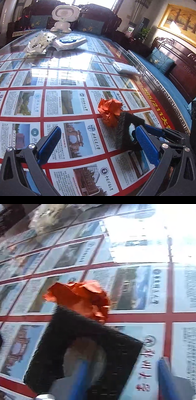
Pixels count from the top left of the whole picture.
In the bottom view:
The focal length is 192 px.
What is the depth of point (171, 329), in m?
0.152
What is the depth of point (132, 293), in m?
0.189
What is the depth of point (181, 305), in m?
0.164
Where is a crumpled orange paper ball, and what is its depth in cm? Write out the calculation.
Position in the image: (84, 296)
Edges: (54, 283), (109, 307)
Span in the image = sqrt((109 - 54)^2 + (307 - 283)^2) = 60 px
Actual span ≈ 5.2 cm
Depth = focal length * actual span / span in the image = 192 * 5.2 / 60 = 16.6 cm
